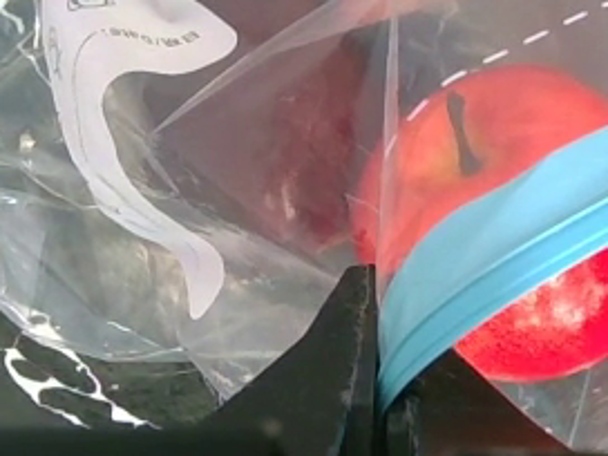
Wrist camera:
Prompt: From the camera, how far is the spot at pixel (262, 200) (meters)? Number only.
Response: 0.290

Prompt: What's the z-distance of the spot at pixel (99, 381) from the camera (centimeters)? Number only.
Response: 33.5

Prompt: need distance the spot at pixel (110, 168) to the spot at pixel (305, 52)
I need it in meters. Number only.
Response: 0.074

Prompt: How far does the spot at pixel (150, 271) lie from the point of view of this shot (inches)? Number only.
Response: 12.3

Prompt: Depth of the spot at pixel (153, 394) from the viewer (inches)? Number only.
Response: 13.3

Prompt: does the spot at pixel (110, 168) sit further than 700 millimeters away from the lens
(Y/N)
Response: N

